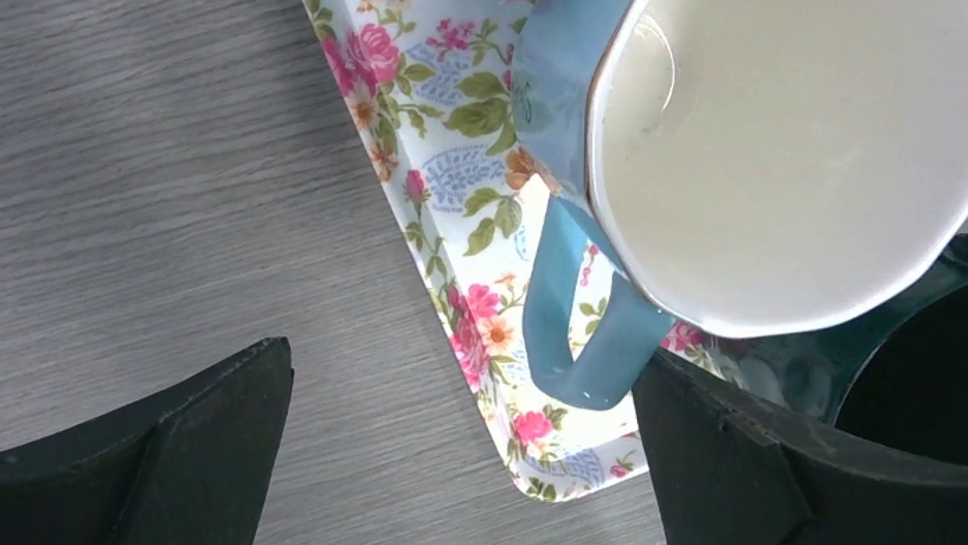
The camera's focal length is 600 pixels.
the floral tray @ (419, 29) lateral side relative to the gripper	Left.
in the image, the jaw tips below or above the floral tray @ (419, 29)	Below.
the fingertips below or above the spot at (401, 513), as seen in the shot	Above.
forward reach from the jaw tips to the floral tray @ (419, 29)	10 cm.
